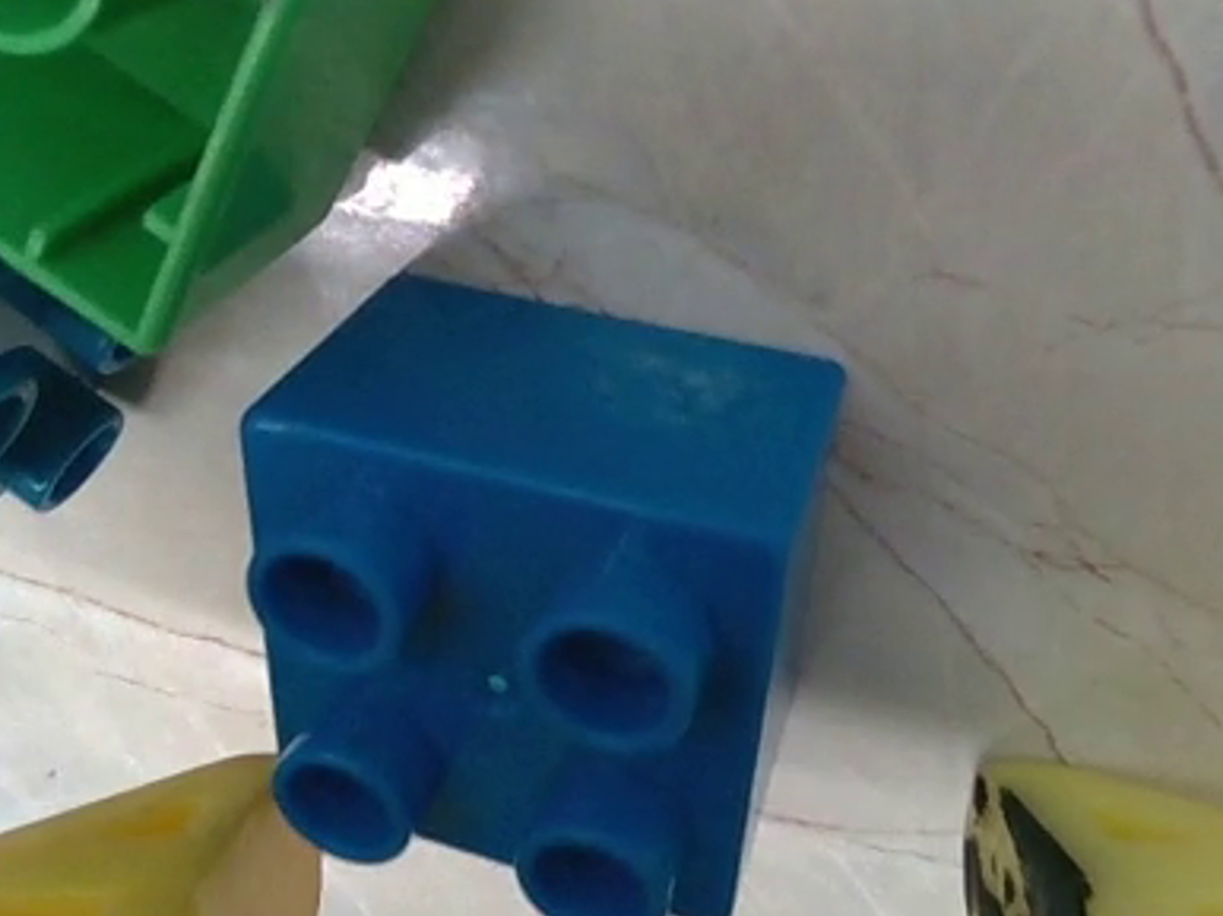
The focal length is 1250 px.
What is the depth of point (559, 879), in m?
0.074
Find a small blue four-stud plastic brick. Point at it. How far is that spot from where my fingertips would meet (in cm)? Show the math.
Where the fingertips would meet: pixel (642, 819), depth ≈ 9.3 cm
Small blue four-stud plastic brick: pixel (543, 584), depth ≈ 6.8 cm
Forward = object depth − fingertip depth = 6.8 − 9.3 = -2.5 cm
Right of the fingertips ≈ -0.6 cm
Down from the fingertips ≈ -2.2 cm
Distance = √(forward² + right² + down²) = √((-2.5)² + (-0.6)² + (-2.2)²) = 3.4 cm
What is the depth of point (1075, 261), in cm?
7.0
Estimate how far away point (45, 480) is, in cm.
8.4
